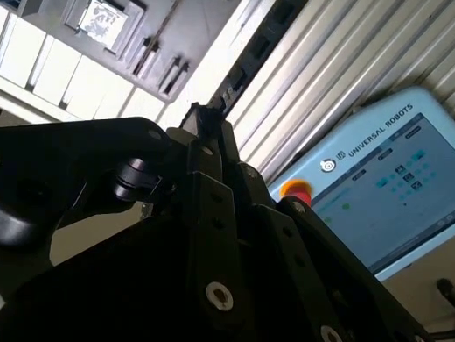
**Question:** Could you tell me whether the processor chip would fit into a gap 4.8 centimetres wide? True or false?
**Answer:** true

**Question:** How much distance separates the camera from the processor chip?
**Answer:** Close to 32.8 centimetres.

